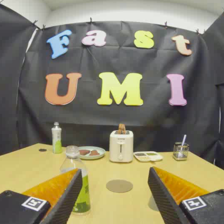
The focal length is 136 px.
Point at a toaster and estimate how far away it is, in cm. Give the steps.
Pixel: (121, 145)
Endpoints: (109, 145), (132, 146)
Apparent size = √((132 − 109)² + (146 − 145)²) = 23 px
Physical size ≈ 12.1 cm
Depth = focal length × physical size ÷ apparent size = 136 × 12.1 ÷ 23 = 71.5 cm
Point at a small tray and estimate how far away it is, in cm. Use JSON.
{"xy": [148, 156], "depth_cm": 72.1}
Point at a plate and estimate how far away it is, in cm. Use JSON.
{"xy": [91, 152], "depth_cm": 77.0}
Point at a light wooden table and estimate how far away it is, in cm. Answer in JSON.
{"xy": [20, 170], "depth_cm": 40.9}
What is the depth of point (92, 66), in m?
1.003
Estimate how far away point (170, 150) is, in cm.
99.0
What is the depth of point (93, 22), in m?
1.009
